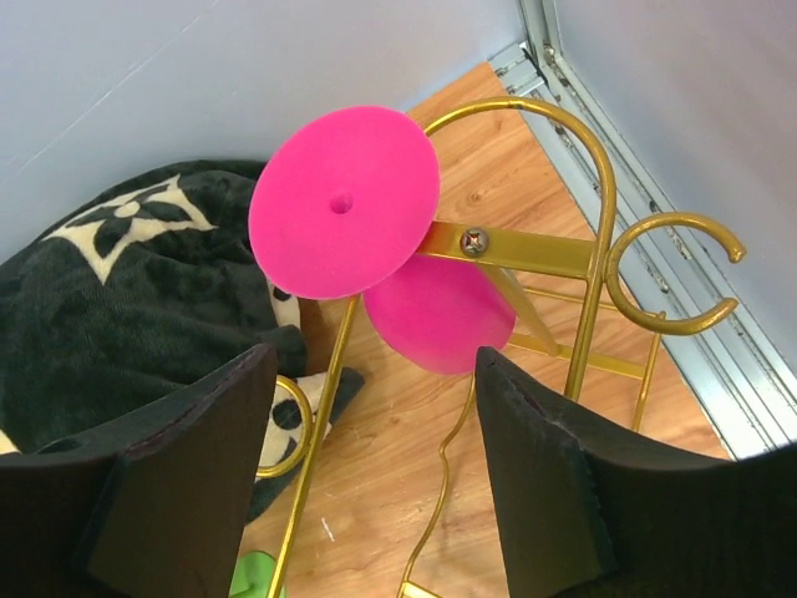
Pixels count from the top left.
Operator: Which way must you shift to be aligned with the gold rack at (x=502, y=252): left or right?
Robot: Going by the photo, right.
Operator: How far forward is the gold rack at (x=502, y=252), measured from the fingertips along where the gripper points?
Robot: Approx. 2.8 centimeters.
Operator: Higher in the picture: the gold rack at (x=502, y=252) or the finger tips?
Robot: In the picture, the gold rack at (x=502, y=252) appears higher than the finger tips.
